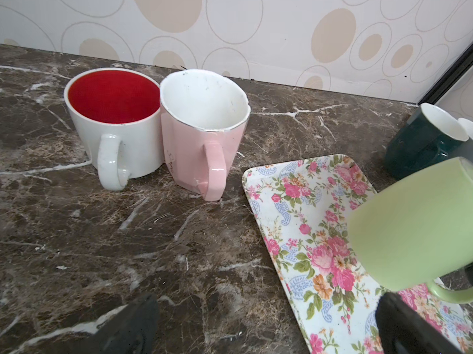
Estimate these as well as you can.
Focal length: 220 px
(1) Would a rightward swipe starting at the dark green mug at (433, 133), as seen by the camera, head toward the pink mug at (204, 101)?
Solution: no
(2) If a robot sorting these two by position mixed up its rule and ordered them right-to-left instead of left-to-right, which comes first, the pink mug at (204, 101) or the red-lined mug at (110, 97)?
Solution: the pink mug
(3) If a curtain were drawn across the photo starting from the left edge, would the dark green mug at (433, 133) be hidden before the centre is?
Solution: no
(4) To centre the red-lined mug at (110, 97) in view, should the wrist camera pan right or left?
Solution: left
